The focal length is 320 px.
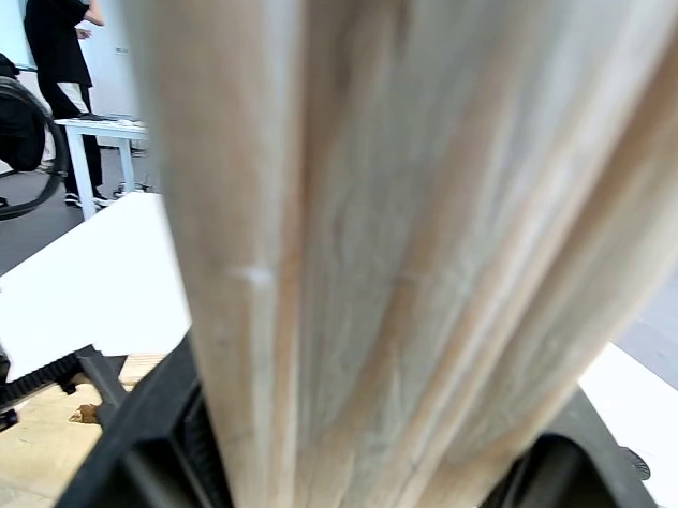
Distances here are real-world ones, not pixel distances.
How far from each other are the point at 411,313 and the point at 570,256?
0.079 ft

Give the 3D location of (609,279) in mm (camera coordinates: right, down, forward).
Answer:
(40, 4, 46)

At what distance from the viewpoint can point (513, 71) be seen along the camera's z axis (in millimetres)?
41

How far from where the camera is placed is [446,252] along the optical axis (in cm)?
4.7

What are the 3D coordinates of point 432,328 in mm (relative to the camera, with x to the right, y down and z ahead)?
(15, 12, 50)

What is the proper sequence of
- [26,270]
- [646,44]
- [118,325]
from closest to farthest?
1. [646,44]
2. [118,325]
3. [26,270]

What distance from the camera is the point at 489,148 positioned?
0.044 meters

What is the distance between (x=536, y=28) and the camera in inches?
1.58

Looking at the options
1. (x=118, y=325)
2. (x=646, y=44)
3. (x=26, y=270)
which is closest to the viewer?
(x=646, y=44)

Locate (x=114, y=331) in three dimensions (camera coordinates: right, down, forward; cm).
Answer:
(-20.8, 7.2, 30.8)

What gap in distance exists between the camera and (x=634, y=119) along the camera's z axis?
42mm

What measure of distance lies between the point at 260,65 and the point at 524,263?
0.045 m

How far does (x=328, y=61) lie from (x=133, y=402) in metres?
0.061

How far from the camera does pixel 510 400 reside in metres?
0.052

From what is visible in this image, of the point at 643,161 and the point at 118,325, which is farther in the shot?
the point at 118,325

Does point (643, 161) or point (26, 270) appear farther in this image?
point (26, 270)

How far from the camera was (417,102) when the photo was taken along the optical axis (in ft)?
0.140

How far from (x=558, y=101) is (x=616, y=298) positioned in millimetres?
30

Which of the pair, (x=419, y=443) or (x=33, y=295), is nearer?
(x=419, y=443)

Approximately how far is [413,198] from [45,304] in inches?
16.84

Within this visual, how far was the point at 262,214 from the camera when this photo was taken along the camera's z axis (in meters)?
0.047

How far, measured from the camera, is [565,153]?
0.142 ft

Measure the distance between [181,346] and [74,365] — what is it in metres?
0.127
